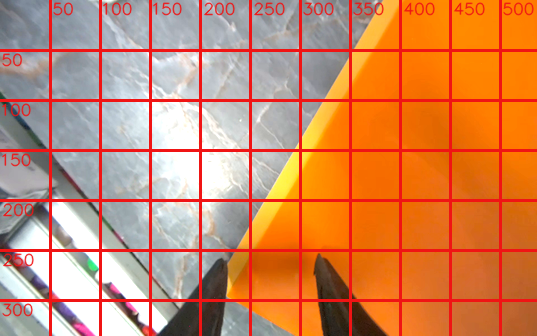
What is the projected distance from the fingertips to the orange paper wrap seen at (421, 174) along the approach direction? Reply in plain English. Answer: It's 0.8 inches.
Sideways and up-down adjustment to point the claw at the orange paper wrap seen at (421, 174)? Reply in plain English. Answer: Correction is 3.0 inches to the right and 1.6 inches up.
